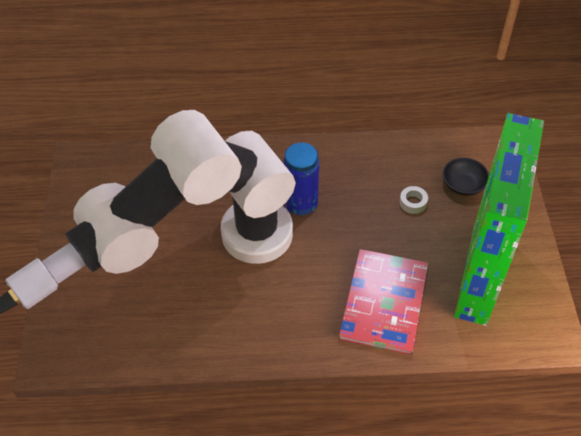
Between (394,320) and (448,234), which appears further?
(448,234)

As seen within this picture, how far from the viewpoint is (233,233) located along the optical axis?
1.459m

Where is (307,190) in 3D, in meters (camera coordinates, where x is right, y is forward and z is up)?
(0.031, 1.461, 0.051)

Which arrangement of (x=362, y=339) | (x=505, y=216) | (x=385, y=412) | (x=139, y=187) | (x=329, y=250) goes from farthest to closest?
(x=385, y=412) → (x=329, y=250) → (x=362, y=339) → (x=139, y=187) → (x=505, y=216)

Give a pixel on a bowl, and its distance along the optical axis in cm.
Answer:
(465,176), 157.4 cm

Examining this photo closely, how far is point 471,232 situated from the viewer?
1.498 meters

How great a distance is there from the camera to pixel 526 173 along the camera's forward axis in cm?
119.0

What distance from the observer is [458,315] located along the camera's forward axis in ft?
4.536

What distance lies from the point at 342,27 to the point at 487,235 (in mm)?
1813

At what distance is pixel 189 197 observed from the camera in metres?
1.213

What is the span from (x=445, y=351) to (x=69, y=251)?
25.04 inches

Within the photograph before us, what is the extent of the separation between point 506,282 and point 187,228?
0.589 m

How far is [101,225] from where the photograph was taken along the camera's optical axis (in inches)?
49.50

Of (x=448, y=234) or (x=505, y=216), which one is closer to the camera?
(x=505, y=216)

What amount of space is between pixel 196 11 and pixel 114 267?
1.825m

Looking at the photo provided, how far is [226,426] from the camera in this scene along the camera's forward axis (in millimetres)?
1981

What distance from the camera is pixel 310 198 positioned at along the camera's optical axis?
148.6 centimetres

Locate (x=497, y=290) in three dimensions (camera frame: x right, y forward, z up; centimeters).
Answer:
(33.1, 129.0, -11.5)
